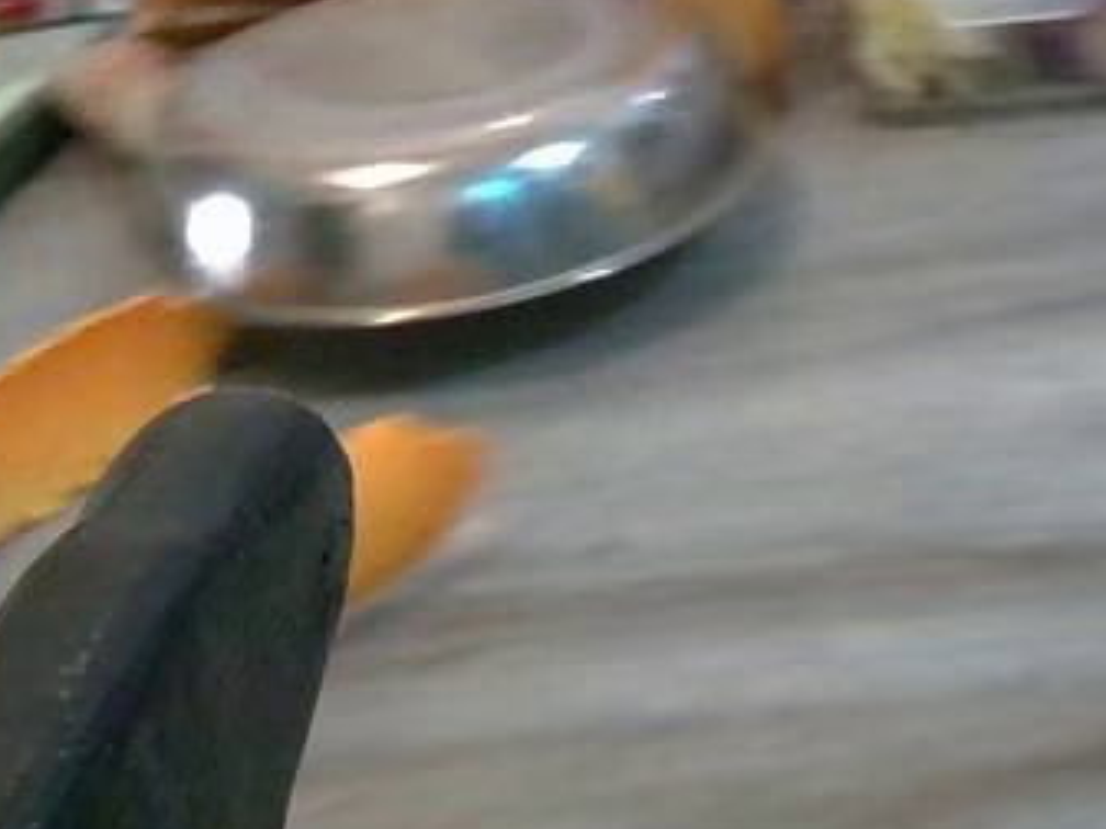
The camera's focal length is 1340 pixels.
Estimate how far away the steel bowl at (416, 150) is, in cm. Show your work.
Actual size ≈ 14.6 cm
Edge pixels: (151, 194), (733, 98)
Size in pixels = √((733 - 151)² + (194 - 98)²) = 590 px
Distance = focal length · actual size / size in pixels = 1340 · 14.6 / 590 = 33.2 cm
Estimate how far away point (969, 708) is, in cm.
20.1
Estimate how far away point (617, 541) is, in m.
0.248
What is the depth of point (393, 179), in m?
0.304
